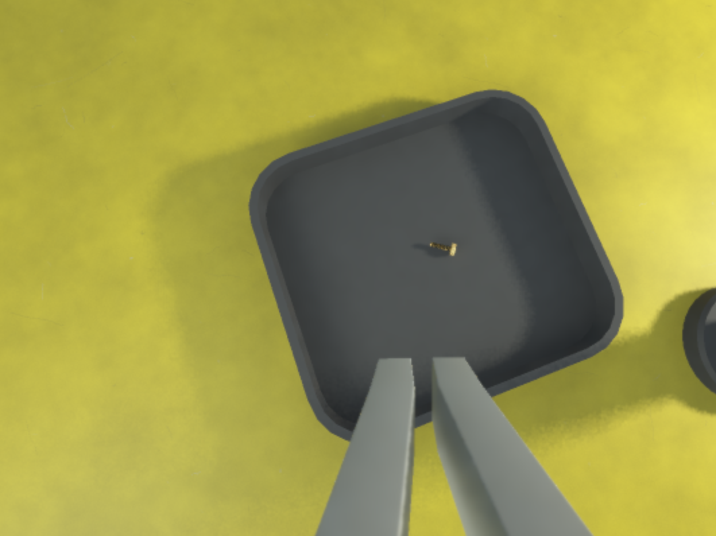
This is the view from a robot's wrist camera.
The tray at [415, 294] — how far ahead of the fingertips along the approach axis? approximately 0.224m
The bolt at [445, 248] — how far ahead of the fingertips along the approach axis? approximately 0.233m
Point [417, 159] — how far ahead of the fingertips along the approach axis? approximately 0.267m
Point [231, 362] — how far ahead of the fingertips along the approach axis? approximately 0.203m
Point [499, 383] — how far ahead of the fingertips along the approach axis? approximately 0.176m
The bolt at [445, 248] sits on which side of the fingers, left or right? right
